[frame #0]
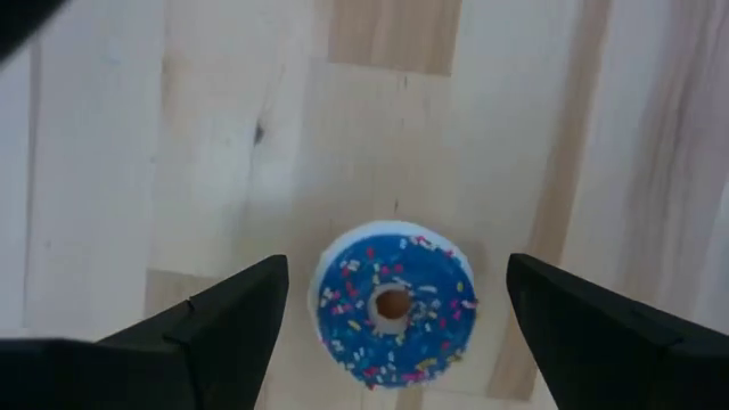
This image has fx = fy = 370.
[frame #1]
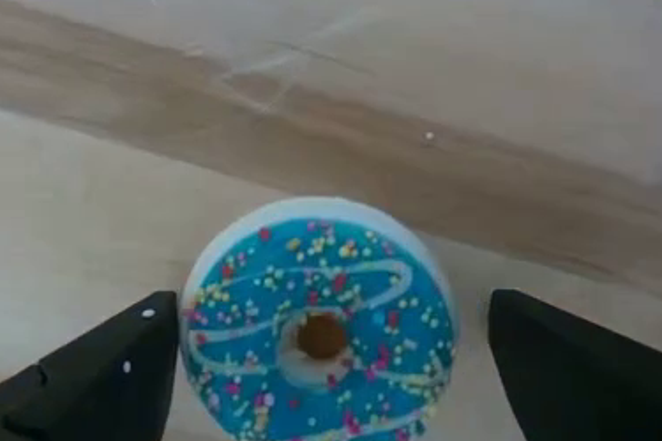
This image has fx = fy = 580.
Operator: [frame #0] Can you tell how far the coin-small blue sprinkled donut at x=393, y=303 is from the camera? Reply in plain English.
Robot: Seen from the camera, the coin-small blue sprinkled donut at x=393, y=303 lies at a depth of 10.4 cm.
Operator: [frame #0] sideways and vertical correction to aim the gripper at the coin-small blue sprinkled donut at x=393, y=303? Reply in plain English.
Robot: Getting the TCP in line with the coin-small blue sprinkled donut at x=393, y=303 takes 0.3 cm to the left and 0.5 cm down.
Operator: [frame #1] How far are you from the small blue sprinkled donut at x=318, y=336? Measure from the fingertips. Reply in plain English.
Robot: The straight-line distance between the gripper tips and the small blue sprinkled donut at x=318, y=336 is 1.4 cm.
